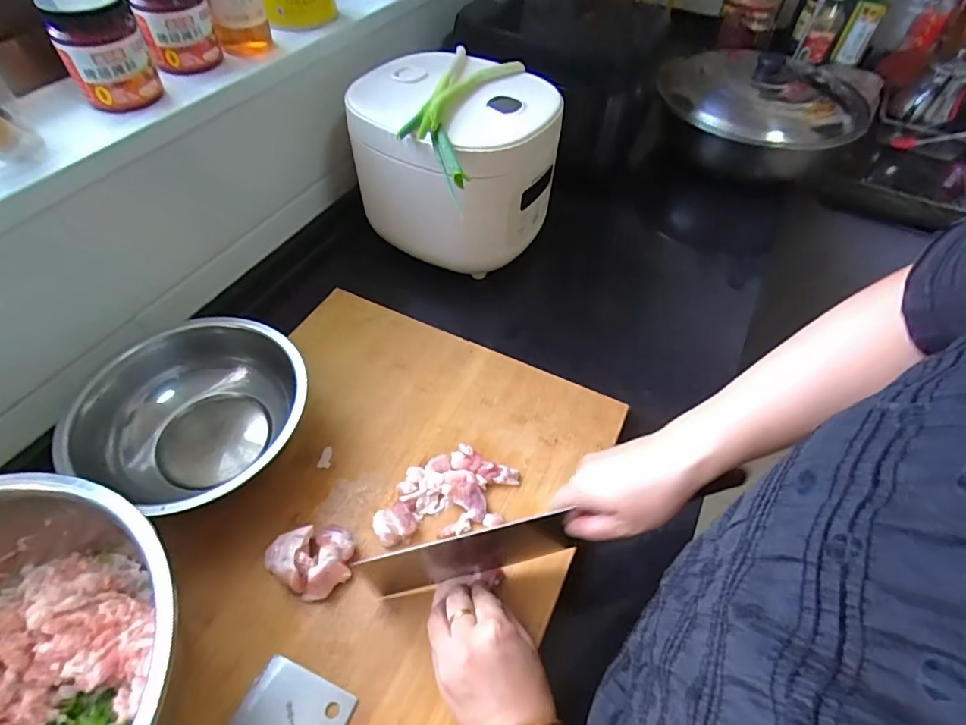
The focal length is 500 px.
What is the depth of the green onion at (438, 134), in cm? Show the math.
Opposite edges: (523, 64), (454, 202)
True size: about 17.1 cm
Apparent size = sqrt((523 - 454)^2 + (202 - 64)^2) = 154 px
Depth = focal length * true size / apparent size = 500 * 17.1 / 154 = 55.5 cm
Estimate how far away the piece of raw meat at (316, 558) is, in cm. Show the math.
Opposite edges: (264, 555), (354, 555)
True size: about 7.6 cm
Apparent size = 354 - 264 = 90 px
Depth = focal length * true size / apparent size = 500 * 7.6 / 90 = 42.2 cm
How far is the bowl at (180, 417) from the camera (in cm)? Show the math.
Opposite edges: (62, 474), (277, 331)
True size: about 24.6 cm
Apparent size = sqrt((277 - 62)^2 + (474 - 331)^2) = 258 px
Depth = focal length * true size / apparent size = 500 * 24.6 / 258 = 47.7 cm
